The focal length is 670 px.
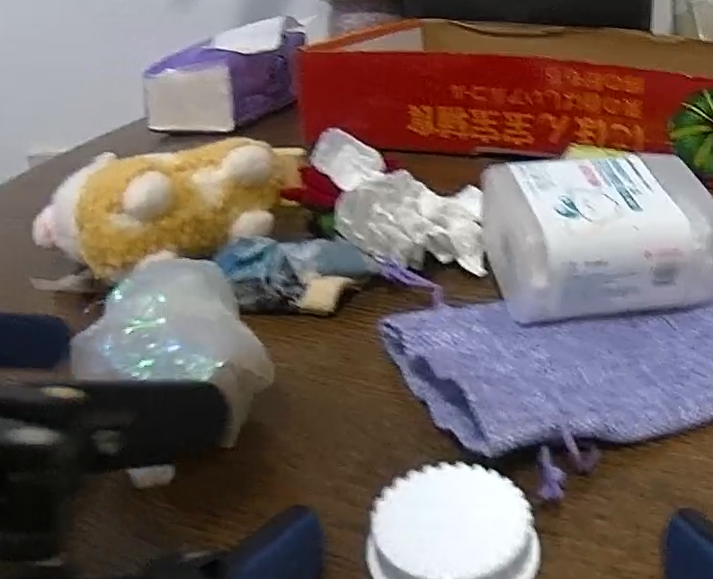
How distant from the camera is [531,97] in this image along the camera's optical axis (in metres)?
0.385

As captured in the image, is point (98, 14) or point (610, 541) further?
point (98, 14)

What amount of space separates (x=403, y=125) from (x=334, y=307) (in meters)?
0.206

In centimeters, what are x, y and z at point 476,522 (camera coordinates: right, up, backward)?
(2.7, -5.4, -14.6)

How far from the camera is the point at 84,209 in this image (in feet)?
0.931

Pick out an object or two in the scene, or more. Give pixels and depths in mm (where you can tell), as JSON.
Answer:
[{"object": "clear cotton-swab box", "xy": [600, 238]}, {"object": "white ribbed cap", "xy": [453, 544], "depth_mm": 141}, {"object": "red cardboard box", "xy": [537, 103], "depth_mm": 385}, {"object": "purple knit pouch", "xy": [600, 369], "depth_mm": 210}, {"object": "plush hamster", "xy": [168, 202], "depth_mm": 282}]

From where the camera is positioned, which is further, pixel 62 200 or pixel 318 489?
pixel 62 200

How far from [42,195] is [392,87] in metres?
0.284

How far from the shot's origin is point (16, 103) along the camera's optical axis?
1.341m

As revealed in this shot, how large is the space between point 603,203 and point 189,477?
17.0 centimetres

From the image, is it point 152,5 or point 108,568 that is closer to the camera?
point 108,568

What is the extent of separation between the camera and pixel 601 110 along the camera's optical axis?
0.371 m

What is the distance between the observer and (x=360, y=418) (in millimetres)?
210

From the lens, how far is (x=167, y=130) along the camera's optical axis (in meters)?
0.589

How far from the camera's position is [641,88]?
1.160 feet

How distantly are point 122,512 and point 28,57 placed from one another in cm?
138.4

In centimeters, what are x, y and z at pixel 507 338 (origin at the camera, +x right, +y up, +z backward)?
(5.2, -1.7, -22.6)

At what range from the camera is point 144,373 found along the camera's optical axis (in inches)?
6.77
